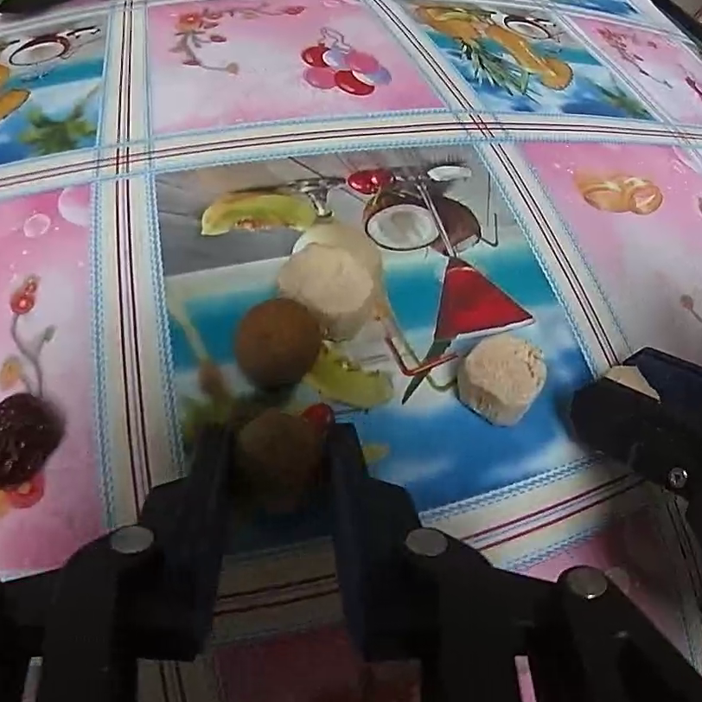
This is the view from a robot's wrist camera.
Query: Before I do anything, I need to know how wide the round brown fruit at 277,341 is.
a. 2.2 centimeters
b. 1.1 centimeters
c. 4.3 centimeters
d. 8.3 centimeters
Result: a
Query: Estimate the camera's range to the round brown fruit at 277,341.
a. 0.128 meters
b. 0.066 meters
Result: a
